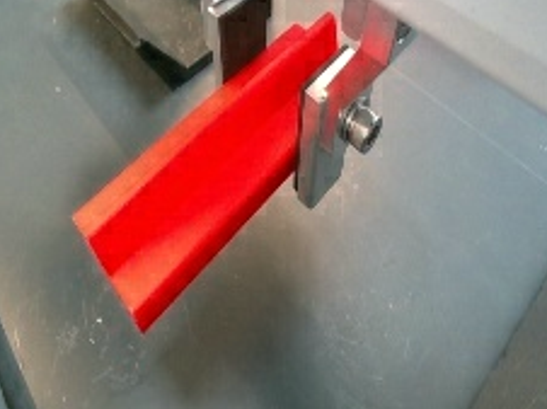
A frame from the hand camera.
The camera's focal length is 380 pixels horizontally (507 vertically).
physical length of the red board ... 11 cm
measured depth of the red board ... 13 cm
